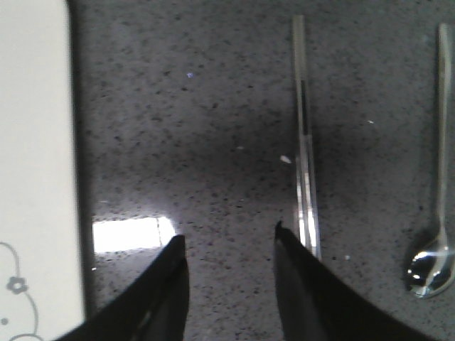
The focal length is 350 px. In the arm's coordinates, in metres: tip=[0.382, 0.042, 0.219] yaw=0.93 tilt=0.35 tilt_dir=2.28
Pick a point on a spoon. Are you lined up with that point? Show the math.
Spoon: at (430, 275)
Going straight down, the gripper lands at: (219, 209)
Gap right in the picture ~ 0.140 m
Gap up in the picture ~ -0.049 m
Picture right, in the arm's axes = (cos(yaw), sin(yaw)) = (cos(0.93), sin(0.93)) = (0.598, 0.802)
Picture up, in the arm's axes = (-sin(yaw), cos(yaw)) = (-0.802, 0.598)
Move = gap right * picture right + gap up * picture up = 0.140 * (0.598, 0.802) + (-0.049) * (-0.802, 0.598) = (0.123, 0.083) m
Goal = tip + move = (0.382, 0.042) + (0.123, 0.083) = (0.505, 0.125) m
Length of the move = sqrt(0.123**2 + 0.083**2) = 0.148 m
Lined up (within 0.02 m)? 0.148 >= 0.02, so no
